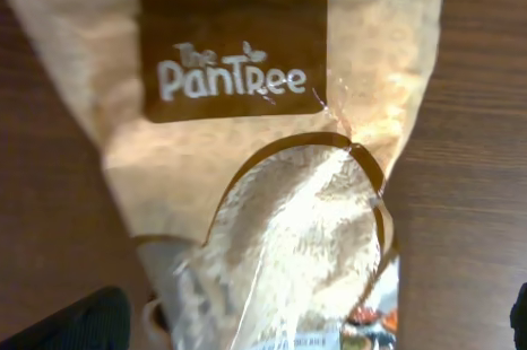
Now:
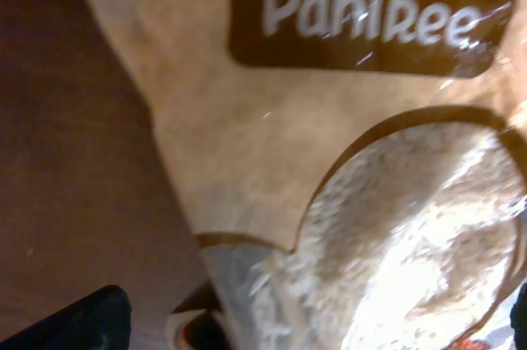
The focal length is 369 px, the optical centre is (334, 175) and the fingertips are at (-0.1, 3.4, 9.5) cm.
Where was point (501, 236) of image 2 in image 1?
[367, 224]
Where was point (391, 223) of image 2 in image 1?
[272, 219]
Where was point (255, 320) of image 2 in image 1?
[181, 294]
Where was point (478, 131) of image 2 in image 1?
[328, 149]
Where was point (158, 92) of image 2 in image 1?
[105, 143]
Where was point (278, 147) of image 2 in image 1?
[189, 173]
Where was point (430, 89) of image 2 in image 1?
[289, 123]
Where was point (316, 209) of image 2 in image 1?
[222, 214]
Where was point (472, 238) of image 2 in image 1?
[348, 228]
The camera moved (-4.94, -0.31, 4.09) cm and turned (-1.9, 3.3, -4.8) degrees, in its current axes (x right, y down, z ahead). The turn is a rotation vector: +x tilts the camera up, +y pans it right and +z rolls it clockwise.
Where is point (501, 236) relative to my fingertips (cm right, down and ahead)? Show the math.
Match in image 1: (367, 224)
Lens distortion: small
Corrected for the turn = (367, 224) rotated by (1.9, -3.3, 4.8) degrees = (342, 213)
Parallax in x = 342 - 501 = -159 px
Pixels from centre = 342 - 334 = 8 px
Depth = (focal length × move right - pixels from centre × move ahead) / parallax = (369 × (-4.94) - 8 × 4.09) / (-159) = (-1822.86 - 32.72) / (-159) = -1855.58 / (-159) = 11.7 cm
Right of the camera = (x - centre x) × depth / focal length = (501 - 334) × 11.7 / 369 = 5.3 cm
Down from the camera = (y - centre y) × depth / focal length = (236 - 175) × 11.7 / 369 = 1.9 cm
From the fingertips = (right, down, depth) - fingertips = (5.3, 1.9, 11.7) - (-0.1, 3.4, 9.5) = (5.4, -1.5, 2.2) cm
If I closed now, would that point be between the fingertips? no
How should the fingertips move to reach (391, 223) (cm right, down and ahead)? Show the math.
Match in image 1: (272, 219)
Lens distortion: small
Corrected for the turn = (272, 219) rotated by (1.9, -3.3, 4.8) degrees = (247, 201)
Parallax in x = 247 - 391 = -144 px
Pixels from centre = 247 - 334 = -87 px
Depth = (focal length × move right - pixels from centre × move ahead) / parallax = (369 × (-4.94) - (-87) × 4.09) / (-144) = (-1822.86 - (-355.83)) / (-144) = -1467.03 / (-144) = 10.2 cm
Right of the camera = (x - centre x) × depth / focal length = (391 - 334) × 10.2 / 369 = 1.6 cm
Down from the camera = (y - centre y) × depth / focal length = (223 - 175) × 10.2 / 369 = 1.3 cm
From the fingertips = (right, down, depth) - fingertips = (1.6, 1.3, 10.2) - (-0.1, 3.4, 9.5) = (1.7, -2.1, 0.7) cm
If I closed now, would that point be between the fingertips? maybe
